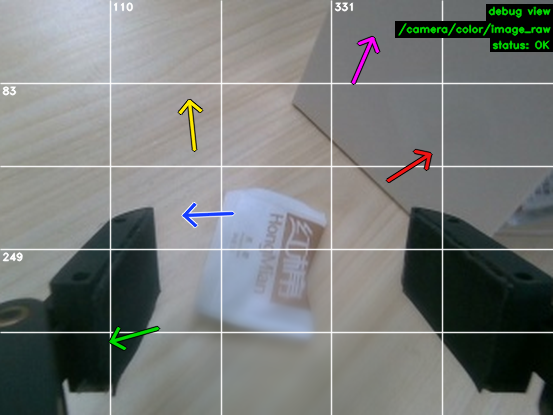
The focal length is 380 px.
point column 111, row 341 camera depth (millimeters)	69
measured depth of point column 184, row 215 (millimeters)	172
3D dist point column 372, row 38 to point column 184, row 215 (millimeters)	112
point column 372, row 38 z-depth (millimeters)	162
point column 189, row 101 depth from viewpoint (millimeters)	205
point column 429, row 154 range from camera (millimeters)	172
